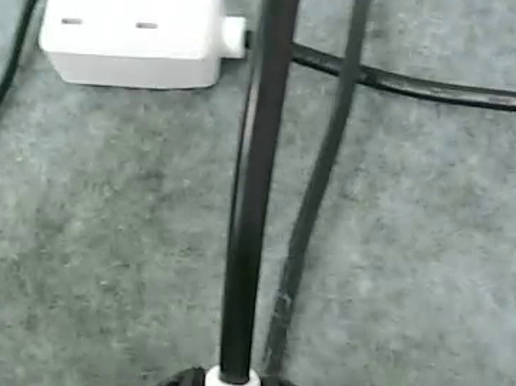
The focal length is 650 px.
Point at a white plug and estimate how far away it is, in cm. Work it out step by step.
Pixel: (126, 26)
Opposite edges: (42, 20), (244, 33)
Size in pixels = √((244 − 42)² + (33 − 20)²) = 202 px
Actual size ≈ 6.1 cm
Depth = focal length × actual size ÷ size in pixels = 650 × 6.1 ÷ 202 = 19.6 cm
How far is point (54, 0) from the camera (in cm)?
19.9
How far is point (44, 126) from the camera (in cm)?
21.0
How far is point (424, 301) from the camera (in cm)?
17.7
